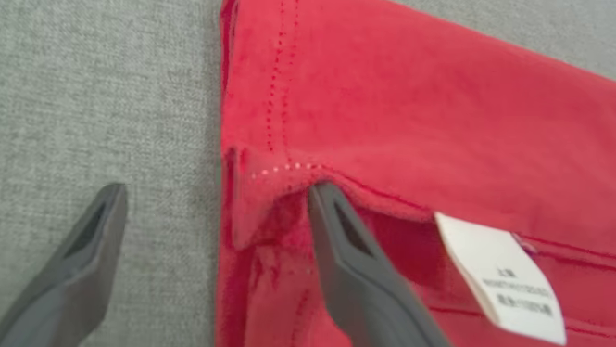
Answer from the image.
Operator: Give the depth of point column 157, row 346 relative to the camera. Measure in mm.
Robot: Depth: 98 mm.
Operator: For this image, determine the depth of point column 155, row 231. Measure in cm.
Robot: 10.3 cm from the camera.
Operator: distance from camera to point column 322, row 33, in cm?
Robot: Maybe 13.1 cm.
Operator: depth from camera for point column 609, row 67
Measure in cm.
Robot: 24.2 cm from the camera.
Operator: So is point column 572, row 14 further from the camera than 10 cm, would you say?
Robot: Yes.
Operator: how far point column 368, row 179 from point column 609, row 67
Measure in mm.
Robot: approx 187 mm
